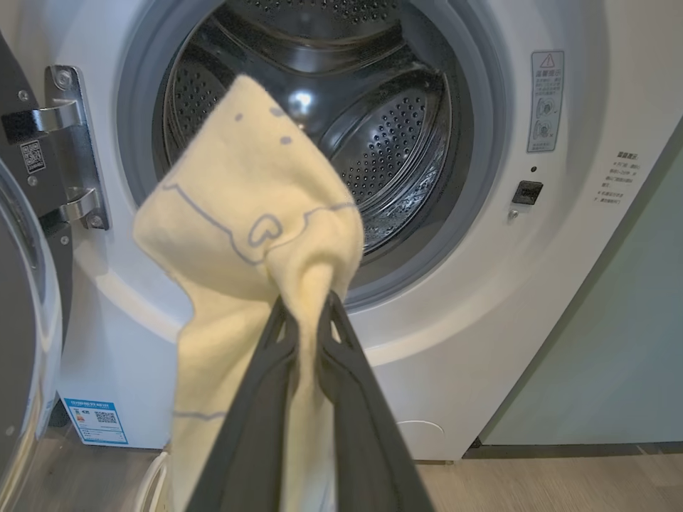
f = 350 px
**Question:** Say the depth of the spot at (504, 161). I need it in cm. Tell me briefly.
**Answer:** About 31.4 centimeters.

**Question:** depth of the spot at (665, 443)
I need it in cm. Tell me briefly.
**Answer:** About 63.9 centimeters from the camera.

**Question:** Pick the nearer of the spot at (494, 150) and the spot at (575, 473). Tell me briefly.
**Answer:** Going with the spot at (494, 150).

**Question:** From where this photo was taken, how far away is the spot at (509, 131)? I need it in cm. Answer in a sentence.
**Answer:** It's about 29.9 centimeters away.

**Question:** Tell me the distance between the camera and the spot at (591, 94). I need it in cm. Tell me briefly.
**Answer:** Roughly 27.7 centimeters from the viewpoint.

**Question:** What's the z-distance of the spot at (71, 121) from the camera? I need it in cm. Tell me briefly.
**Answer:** Close to 24.9 centimeters.

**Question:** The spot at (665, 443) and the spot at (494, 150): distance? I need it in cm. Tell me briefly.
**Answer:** Somewhere around 70.1 centimeters.

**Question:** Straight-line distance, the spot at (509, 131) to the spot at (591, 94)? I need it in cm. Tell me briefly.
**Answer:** 6.3 centimeters

